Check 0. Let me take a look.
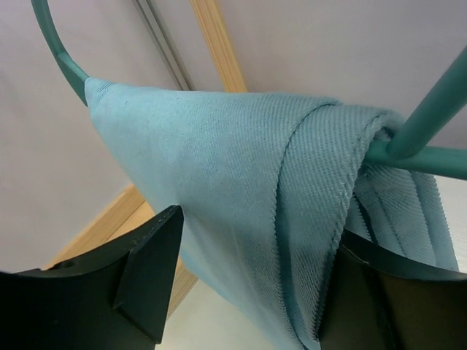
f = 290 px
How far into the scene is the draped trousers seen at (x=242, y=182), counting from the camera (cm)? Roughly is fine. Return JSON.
{"answer_cm": 11}
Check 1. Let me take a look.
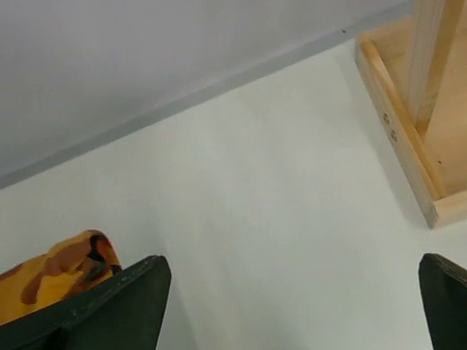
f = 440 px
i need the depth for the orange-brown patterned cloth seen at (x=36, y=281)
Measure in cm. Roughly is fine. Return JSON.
{"answer_cm": 30}
